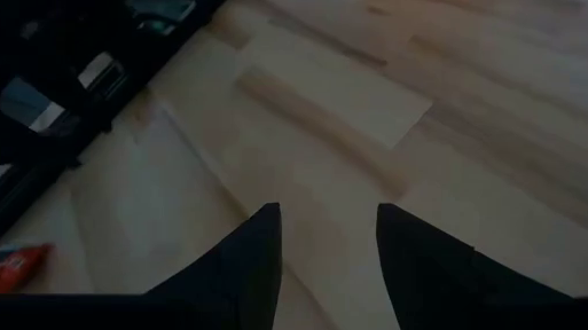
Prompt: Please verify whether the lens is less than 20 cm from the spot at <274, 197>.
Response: no

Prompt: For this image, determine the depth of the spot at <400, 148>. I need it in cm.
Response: 22.7 cm.

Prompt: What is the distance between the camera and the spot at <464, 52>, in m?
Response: The camera is 0.236 m from the spot at <464, 52>.

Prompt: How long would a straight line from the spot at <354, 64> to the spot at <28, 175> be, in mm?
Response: Around 391 mm, point to point.

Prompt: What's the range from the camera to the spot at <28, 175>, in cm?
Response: I'd say 42.6 cm.

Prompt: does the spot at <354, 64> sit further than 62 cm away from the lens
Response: no

